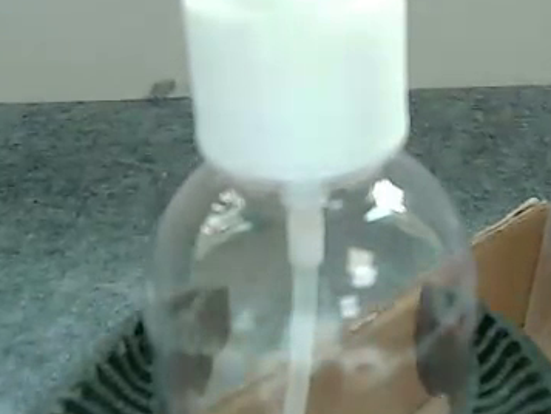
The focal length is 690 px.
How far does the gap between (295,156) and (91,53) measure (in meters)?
0.252

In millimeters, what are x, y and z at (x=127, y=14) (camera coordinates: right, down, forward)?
(-62, -81, 292)

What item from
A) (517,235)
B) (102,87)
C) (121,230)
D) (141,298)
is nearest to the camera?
(517,235)

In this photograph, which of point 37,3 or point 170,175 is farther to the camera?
point 37,3

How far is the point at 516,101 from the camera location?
1.002ft

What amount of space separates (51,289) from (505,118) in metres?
0.193

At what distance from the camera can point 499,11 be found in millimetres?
297

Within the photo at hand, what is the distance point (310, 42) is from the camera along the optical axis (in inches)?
2.52

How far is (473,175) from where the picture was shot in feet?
0.848

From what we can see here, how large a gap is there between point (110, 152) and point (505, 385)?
0.682ft

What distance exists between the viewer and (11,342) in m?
0.198

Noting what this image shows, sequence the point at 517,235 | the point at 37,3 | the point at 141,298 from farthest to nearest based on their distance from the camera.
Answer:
the point at 37,3, the point at 141,298, the point at 517,235

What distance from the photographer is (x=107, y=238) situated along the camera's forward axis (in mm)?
232

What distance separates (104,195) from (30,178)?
31mm

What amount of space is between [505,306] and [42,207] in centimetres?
15.8

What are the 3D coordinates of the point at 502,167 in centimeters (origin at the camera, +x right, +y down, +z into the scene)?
(8.7, -1.5, 26.2)

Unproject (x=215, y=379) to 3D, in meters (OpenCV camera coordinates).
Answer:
(-0.008, 0.023, 0.094)

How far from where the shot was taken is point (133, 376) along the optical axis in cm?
9.8

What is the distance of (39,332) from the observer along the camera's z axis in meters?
0.200

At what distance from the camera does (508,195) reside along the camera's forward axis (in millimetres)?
248

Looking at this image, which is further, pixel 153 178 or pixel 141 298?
pixel 153 178

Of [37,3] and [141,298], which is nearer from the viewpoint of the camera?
[141,298]
